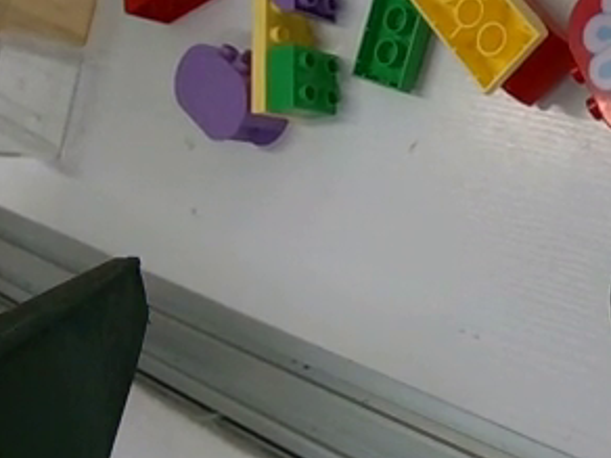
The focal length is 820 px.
Compute the depth of the spot at pixel (325, 55) in camera coordinates. Measure in inches. Format: JSON Answer: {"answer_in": 16.0}
i need the depth for the metal rail seen at (409, 413)
Measure in inches. Format: JSON Answer: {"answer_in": 15.3}
What is the depth value of the spot at pixel (220, 214), in inches? Format: JSON Answer: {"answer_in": 18.7}
How far is the spot at pixel (63, 277) located from the metal rail seen at (409, 413), in inches? Format: JSON Answer: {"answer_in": 12.1}
Is it the spot at pixel (275, 272) or the spot at pixel (63, 277) that's closer to the camera? Format: JSON Answer: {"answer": "spot at pixel (275, 272)"}
Which sits further from the lens, the spot at pixel (84, 47) or the spot at pixel (423, 448)? Format: JSON Answer: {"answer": "spot at pixel (84, 47)"}
What's the z-distance of the spot at pixel (471, 28) from the camera, in inches? Format: JSON Answer: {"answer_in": 12.3}
